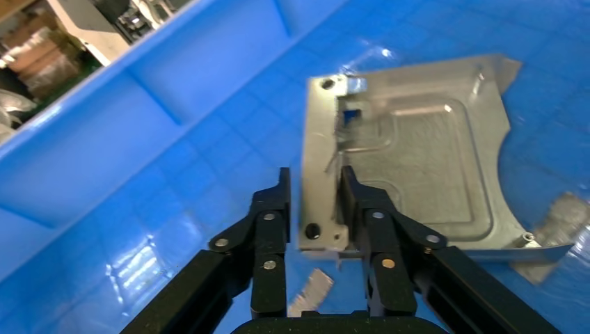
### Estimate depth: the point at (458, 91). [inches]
8.3 in.

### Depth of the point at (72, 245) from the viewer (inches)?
10.3 in.

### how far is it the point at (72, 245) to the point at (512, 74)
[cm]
37.0 cm.

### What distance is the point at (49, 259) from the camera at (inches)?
10.2 in.

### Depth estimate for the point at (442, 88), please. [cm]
21.1 cm.

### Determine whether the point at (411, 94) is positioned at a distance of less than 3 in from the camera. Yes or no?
No.

